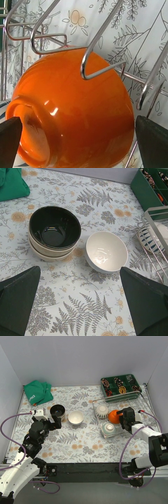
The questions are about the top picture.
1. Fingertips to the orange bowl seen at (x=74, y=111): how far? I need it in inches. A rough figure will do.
Approximately 1 inch
